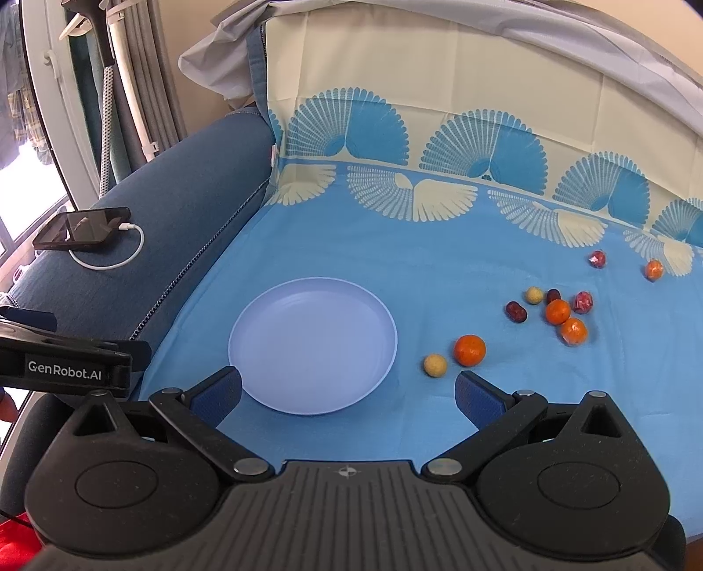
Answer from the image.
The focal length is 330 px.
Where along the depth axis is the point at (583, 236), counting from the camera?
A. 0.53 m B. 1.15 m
A
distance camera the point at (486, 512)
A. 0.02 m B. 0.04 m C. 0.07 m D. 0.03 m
B
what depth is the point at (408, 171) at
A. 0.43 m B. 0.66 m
B
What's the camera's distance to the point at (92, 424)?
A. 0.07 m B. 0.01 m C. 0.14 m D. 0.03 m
A
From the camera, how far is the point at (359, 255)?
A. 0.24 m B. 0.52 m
B
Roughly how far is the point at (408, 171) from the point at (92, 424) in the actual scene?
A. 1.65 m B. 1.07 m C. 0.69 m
C
